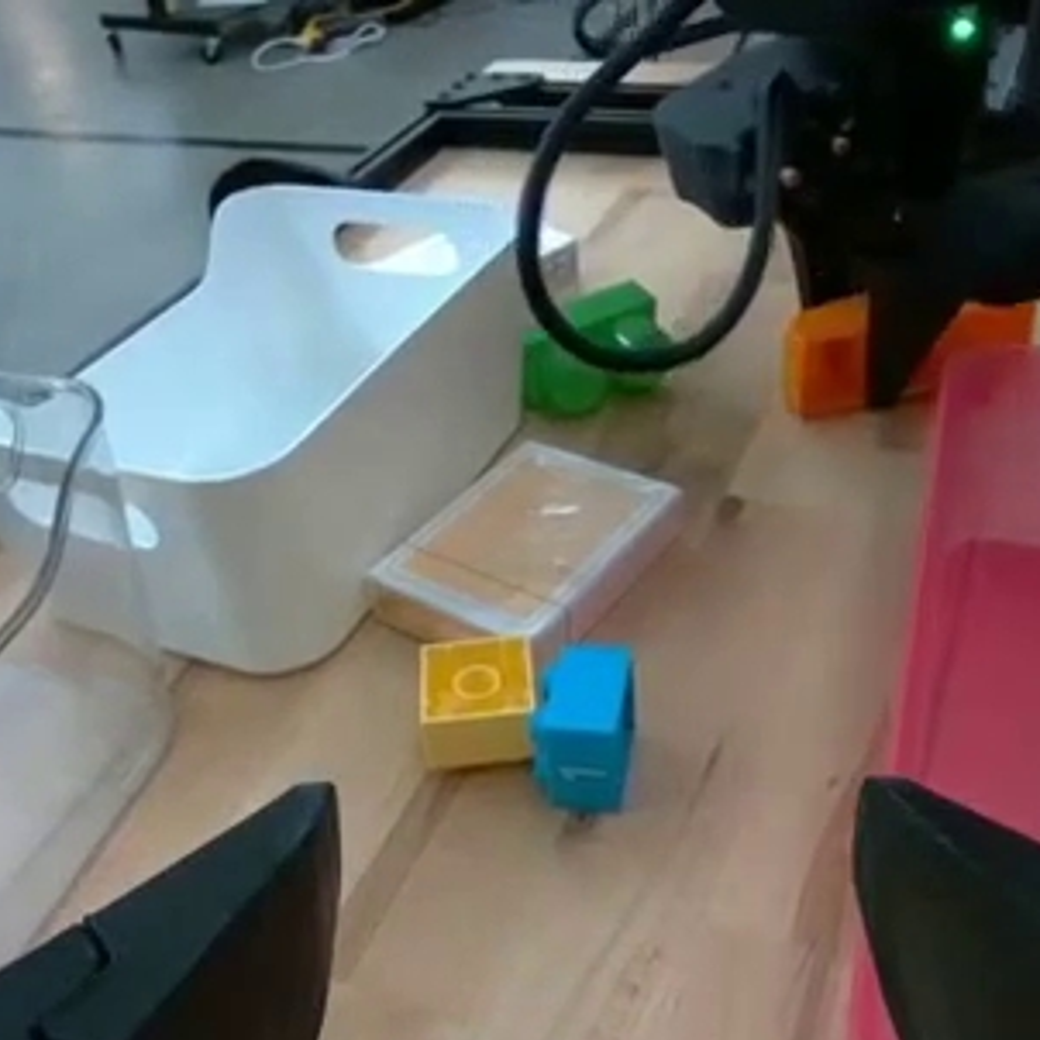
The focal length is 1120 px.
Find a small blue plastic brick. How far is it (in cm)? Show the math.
Position in the image: (587, 700)
Opposite edges: (581, 645), (581, 810)
Span in the image = 810 - 645 = 165 px
Actual span: about 4.4 cm
Distance from the camera = focal length * actual span / span in the image = 1120 * 4.4 / 165 = 29.9 cm
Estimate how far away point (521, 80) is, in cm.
73.4
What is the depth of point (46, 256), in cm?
277.6
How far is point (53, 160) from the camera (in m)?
3.316
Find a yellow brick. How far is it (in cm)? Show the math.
Position in the image: (480, 690)
Opposite edges: (478, 642), (478, 762)
Span in the image = 762 - 642 = 120 px
Actual span: about 3.6 cm
Distance from the camera = focal length * actual span / span in the image = 1120 * 3.6 / 120 = 33.6 cm
